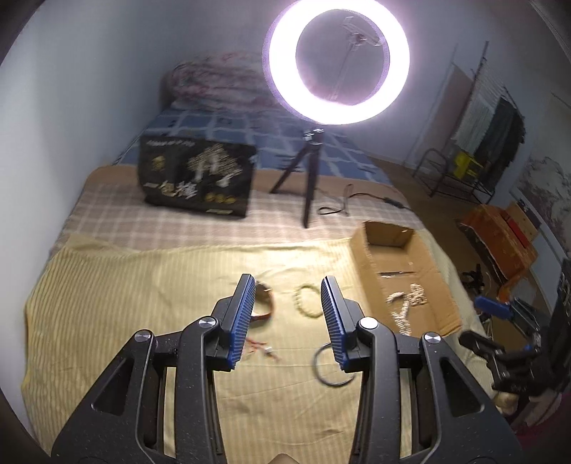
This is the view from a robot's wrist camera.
If I'm looking through this camera, how far away is the bed located at column 117, row 214?
Options: 70.8 centimetres | 35.1 centimetres
=> 35.1 centimetres
Q: distance between point column 449, row 106 and the bed located at column 117, row 214?
Options: 379.3 centimetres | 185.9 centimetres | 265.5 centimetres
=> 265.5 centimetres
Which of point column 262, row 162 or point column 135, row 229 is the shorter distance from the camera?
Options: point column 262, row 162 | point column 135, row 229
=> point column 135, row 229
Has point column 281, row 285 got more than 58 centimetres of space between it and the camera?
Options: Yes | No
=> No
